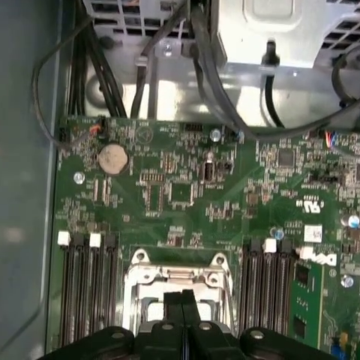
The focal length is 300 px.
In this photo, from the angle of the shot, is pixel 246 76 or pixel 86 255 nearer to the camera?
pixel 86 255

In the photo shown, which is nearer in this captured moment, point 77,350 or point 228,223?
point 77,350

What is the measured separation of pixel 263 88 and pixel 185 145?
0.078 m

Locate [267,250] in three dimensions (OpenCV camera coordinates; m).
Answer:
(0.057, 0.046, 0.197)

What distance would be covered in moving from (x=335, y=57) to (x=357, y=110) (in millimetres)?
45

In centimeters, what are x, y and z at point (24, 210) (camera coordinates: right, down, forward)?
(-8.8, 1.7, 16.3)

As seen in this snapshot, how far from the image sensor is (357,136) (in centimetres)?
22.2

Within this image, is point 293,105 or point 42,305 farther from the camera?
point 293,105

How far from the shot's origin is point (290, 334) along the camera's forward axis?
0.203 meters

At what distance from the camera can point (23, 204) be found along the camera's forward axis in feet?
0.532

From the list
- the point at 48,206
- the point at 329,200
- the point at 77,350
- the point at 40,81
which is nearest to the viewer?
the point at 77,350

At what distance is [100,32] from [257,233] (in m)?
0.184

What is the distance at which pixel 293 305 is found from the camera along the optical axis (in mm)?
204

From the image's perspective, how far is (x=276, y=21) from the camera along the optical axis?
13.5cm

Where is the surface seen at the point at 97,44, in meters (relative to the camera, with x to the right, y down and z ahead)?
(-0.061, -0.099, 0.214)

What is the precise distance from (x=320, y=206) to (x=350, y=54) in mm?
120

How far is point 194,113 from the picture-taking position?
227 millimetres

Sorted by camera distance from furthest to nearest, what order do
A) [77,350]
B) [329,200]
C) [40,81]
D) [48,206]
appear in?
[329,200] → [48,206] → [40,81] → [77,350]

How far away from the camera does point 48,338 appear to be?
19.9 cm

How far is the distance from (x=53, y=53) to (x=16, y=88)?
0.044m

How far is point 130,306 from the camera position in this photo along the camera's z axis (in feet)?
0.663

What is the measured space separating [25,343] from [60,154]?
0.122m

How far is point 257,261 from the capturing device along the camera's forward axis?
0.682 feet
